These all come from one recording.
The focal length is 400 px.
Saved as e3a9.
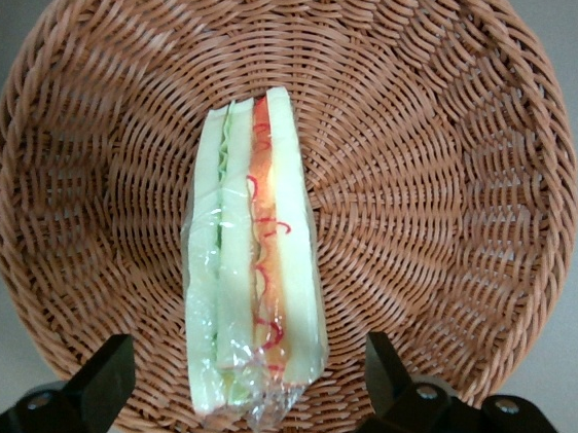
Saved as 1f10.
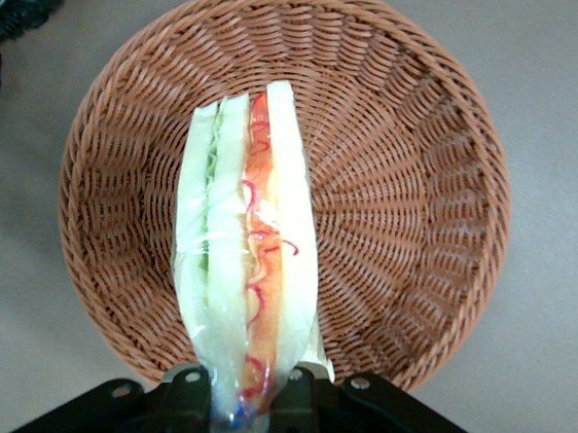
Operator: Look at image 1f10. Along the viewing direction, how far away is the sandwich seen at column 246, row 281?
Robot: approx. 12.7 centimetres
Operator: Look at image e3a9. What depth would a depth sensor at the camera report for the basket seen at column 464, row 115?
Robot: approx. 21.8 centimetres
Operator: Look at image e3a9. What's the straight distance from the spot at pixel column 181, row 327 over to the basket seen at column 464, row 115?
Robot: approx. 21.2 centimetres
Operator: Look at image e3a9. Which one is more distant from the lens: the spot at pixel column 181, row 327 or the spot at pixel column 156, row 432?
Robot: the spot at pixel column 181, row 327
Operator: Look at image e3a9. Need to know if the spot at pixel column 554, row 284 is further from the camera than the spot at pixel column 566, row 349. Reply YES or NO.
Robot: NO
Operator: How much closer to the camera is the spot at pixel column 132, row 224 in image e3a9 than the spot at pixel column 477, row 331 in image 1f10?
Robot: 7.5 centimetres
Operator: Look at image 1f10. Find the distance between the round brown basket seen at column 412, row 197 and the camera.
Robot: approx. 29.0 centimetres
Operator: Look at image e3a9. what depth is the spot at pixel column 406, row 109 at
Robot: approx. 22.3 centimetres
